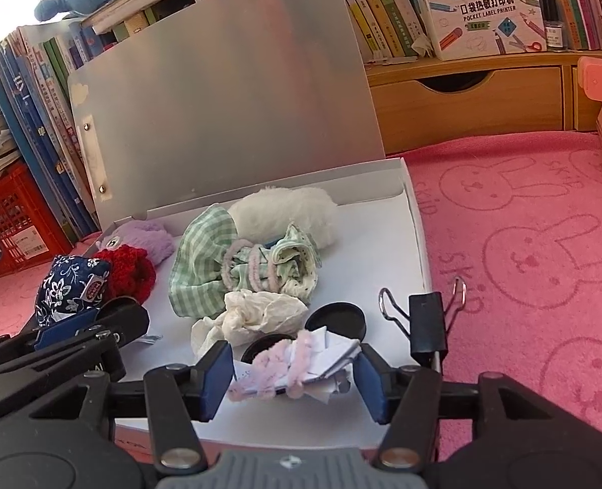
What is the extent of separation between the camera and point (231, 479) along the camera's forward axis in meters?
0.05

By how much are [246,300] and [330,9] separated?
0.800ft

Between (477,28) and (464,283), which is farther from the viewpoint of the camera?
(477,28)

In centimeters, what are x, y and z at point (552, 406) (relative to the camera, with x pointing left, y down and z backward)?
(-5.6, 3.5, -6.3)

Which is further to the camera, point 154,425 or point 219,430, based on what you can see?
point 219,430

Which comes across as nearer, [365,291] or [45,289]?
[365,291]

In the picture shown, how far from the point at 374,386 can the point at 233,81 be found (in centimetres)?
30.2

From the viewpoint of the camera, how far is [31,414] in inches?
2.29

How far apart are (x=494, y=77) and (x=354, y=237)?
21.1 cm

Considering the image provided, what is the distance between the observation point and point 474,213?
252mm

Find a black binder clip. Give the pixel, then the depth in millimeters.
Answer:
(427, 333), 140 millimeters

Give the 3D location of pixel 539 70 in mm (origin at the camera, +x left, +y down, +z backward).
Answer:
(-226, -167, -275)

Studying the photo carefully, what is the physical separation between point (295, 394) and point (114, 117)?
0.35 meters

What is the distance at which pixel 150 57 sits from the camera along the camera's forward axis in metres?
0.32

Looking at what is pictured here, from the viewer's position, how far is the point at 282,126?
32.4 cm

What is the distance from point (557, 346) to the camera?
5.84 inches

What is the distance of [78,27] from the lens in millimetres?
313

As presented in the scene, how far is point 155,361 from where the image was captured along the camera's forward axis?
8.49 inches
